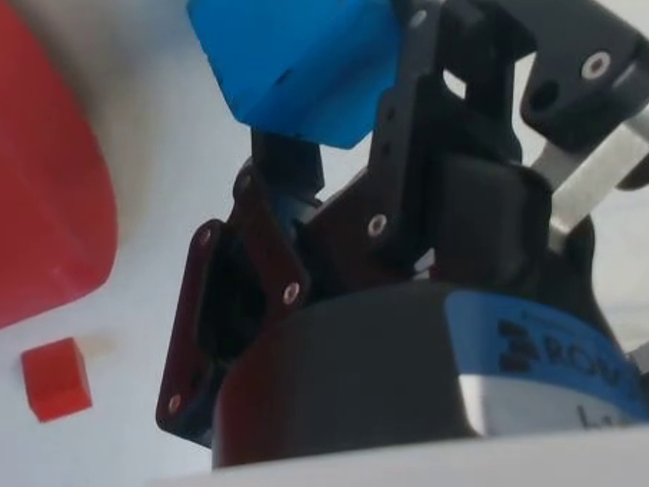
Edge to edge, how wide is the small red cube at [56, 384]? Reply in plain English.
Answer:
Looks like 3.1 centimetres.
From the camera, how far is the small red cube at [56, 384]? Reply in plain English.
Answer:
Around 45.8 centimetres.
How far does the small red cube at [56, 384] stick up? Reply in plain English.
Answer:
It stands 2.9 centimetres high.
